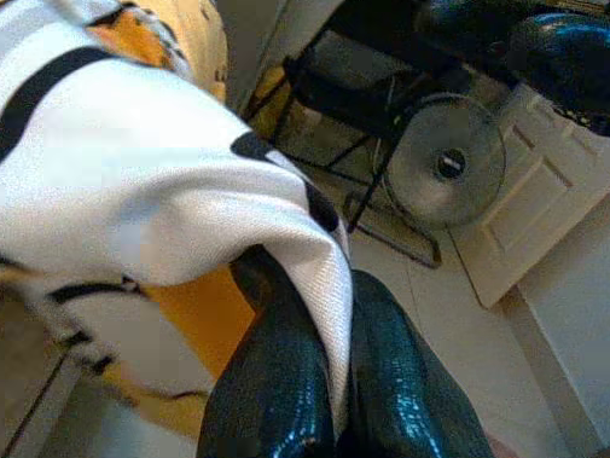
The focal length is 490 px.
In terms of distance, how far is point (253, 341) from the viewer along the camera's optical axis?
6.8cm

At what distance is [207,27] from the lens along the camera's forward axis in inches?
26.34

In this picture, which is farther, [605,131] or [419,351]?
[605,131]

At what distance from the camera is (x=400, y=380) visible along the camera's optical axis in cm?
6.3

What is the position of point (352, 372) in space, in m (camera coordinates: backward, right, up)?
(-0.067, 0.006, -0.020)

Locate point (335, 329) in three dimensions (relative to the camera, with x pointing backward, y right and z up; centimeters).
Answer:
(-6.9, 0.4, -1.4)

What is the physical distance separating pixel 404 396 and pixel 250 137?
57 mm

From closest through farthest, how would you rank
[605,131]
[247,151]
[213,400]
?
[213,400] < [247,151] < [605,131]

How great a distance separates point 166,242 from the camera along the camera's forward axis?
87mm

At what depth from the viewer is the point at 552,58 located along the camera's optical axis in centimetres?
16.0

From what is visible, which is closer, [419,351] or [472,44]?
[419,351]

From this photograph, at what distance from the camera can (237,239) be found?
0.079m

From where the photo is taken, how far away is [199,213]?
0.082 meters

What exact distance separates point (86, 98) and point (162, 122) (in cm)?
2.4

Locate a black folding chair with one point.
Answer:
(354, 75)

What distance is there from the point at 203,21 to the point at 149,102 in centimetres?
60.8

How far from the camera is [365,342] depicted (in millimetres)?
68
